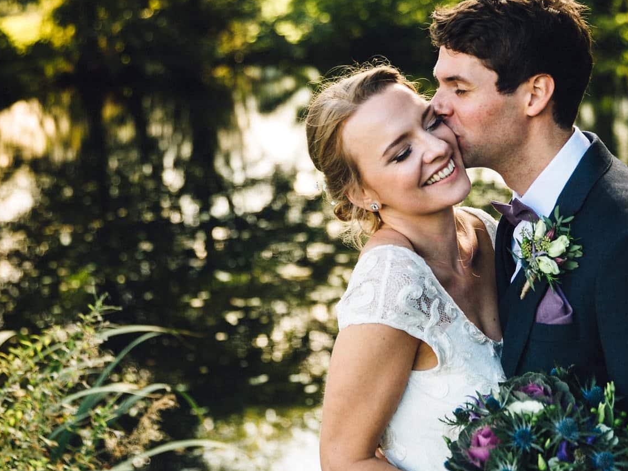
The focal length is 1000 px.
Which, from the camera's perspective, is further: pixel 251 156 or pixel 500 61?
pixel 251 156

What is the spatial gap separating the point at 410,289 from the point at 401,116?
0.50 meters

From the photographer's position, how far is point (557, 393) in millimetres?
2198

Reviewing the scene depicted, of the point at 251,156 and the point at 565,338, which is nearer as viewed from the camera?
the point at 565,338

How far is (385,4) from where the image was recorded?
32.7 m

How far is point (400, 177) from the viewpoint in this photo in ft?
9.00

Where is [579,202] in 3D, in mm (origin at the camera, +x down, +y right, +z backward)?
(-78, 633, -2380)

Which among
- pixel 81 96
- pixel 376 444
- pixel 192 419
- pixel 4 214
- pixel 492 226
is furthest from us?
pixel 81 96

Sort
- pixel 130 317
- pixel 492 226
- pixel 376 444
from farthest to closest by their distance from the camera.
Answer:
pixel 130 317 → pixel 492 226 → pixel 376 444

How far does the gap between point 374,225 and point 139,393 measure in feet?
5.14

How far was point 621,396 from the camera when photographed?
2.20m

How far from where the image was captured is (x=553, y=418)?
2.13m

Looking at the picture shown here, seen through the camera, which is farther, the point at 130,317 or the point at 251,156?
the point at 251,156

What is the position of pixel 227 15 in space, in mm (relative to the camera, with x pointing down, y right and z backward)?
(-7052, -2767, -32063)

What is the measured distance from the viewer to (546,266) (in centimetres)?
232

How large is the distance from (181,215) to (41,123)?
10165 millimetres

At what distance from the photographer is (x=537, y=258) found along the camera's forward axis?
234 centimetres

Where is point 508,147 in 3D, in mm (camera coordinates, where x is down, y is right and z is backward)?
(-232, 512, -2626)

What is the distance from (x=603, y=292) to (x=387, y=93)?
0.90 meters

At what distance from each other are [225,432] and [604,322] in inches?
193

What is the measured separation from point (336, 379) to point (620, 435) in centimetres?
74

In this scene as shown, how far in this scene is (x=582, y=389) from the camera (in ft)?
7.26

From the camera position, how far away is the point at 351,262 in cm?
1072
